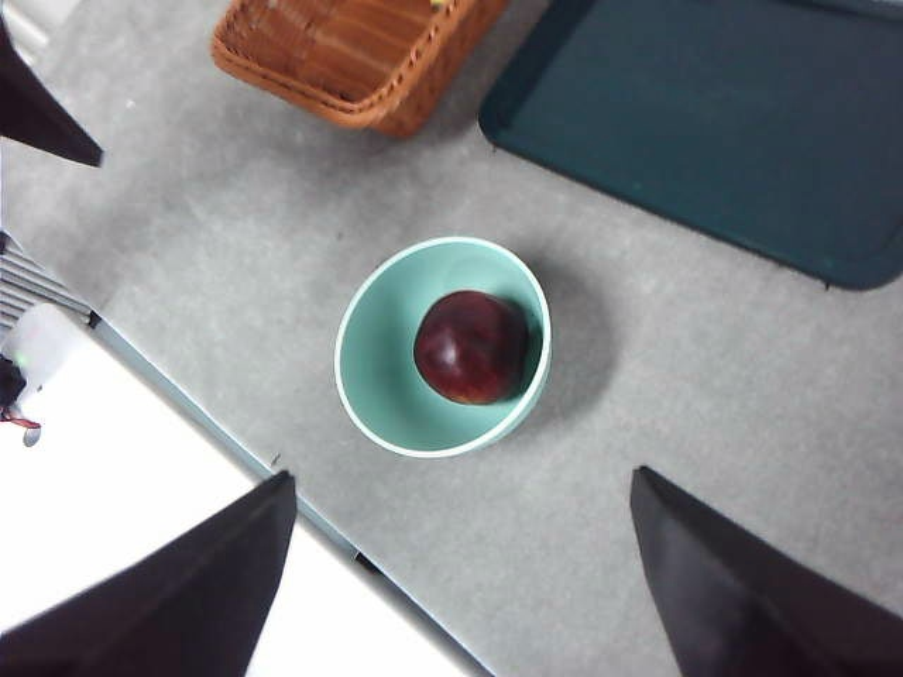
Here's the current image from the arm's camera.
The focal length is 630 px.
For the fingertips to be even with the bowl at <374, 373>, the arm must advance 21.8 centimetres.
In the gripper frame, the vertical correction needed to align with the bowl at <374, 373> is 7.5 centimetres down.
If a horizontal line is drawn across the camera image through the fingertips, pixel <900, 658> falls below it.
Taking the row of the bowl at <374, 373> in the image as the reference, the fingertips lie below it.
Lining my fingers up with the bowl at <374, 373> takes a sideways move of 5.0 centimetres to the left.
